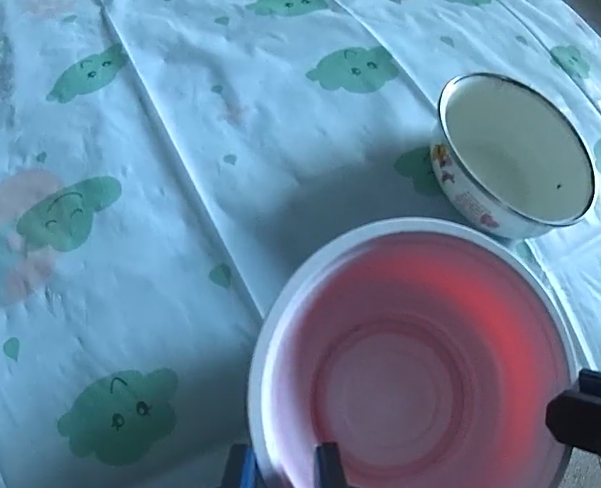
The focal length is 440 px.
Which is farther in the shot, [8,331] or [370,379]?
[8,331]

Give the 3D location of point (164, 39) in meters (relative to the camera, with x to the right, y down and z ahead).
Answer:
(-0.097, -0.160, 0.293)

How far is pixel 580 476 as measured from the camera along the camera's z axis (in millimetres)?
897

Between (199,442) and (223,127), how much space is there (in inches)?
7.17

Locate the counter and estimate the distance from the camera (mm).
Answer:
[170, 98], 268 mm

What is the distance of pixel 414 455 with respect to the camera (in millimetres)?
158

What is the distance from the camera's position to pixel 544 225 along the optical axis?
0.201 metres

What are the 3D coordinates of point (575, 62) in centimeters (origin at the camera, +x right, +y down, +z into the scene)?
(26.6, -19.8, 34.4)

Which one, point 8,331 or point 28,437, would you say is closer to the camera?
point 28,437

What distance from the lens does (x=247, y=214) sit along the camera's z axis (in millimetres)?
236

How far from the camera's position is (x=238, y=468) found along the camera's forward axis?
0.315 ft

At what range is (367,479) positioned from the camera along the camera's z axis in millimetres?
151

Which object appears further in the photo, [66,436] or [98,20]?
[98,20]

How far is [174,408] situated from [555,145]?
274 millimetres

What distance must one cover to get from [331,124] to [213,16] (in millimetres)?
143

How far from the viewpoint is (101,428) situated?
0.184 meters

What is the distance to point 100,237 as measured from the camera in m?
0.224

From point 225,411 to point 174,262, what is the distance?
8.1 centimetres
